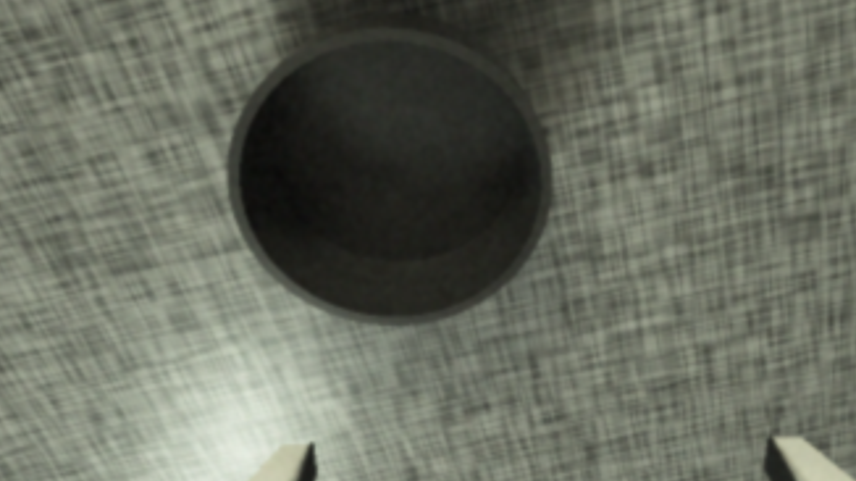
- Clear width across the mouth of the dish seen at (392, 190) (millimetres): 91 mm
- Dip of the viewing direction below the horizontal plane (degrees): 62°
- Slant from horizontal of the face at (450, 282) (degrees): 88°
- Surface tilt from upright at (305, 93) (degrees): 90°
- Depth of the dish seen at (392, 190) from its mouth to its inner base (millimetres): 34 mm
